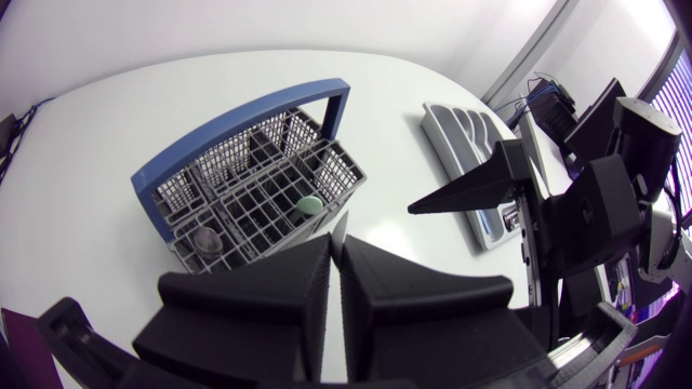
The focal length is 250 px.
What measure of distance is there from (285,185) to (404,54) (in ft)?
2.46

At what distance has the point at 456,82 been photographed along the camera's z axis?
1.01 meters

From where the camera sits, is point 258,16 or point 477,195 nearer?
point 477,195

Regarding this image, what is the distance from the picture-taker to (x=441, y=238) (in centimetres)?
41.6

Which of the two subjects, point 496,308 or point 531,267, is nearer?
point 496,308

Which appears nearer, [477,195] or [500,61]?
[477,195]

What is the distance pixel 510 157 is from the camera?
5.36 inches

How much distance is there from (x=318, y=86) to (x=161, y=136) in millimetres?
340

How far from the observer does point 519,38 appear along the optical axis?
80.9 centimetres

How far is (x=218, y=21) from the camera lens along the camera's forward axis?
0.45 m

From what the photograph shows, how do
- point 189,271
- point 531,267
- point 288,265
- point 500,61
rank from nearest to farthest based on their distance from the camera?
1. point 288,265
2. point 531,267
3. point 189,271
4. point 500,61

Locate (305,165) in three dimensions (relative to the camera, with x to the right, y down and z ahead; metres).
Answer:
(-0.034, -0.012, 0.270)

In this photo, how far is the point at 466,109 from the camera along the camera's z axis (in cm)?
59.0

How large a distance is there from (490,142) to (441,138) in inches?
10.00

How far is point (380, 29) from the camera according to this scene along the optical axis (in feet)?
2.13

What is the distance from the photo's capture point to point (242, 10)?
1.495 feet

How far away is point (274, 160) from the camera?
26.7 cm

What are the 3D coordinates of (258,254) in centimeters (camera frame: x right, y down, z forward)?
(-6.9, 7.0, 20.6)

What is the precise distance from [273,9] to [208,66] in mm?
210

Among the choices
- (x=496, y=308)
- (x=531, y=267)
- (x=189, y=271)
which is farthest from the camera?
(x=189, y=271)

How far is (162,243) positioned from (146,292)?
0.08m

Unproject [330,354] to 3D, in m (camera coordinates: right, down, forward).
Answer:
(-0.007, 0.241, 0.267)

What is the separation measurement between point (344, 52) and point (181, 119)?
494 millimetres
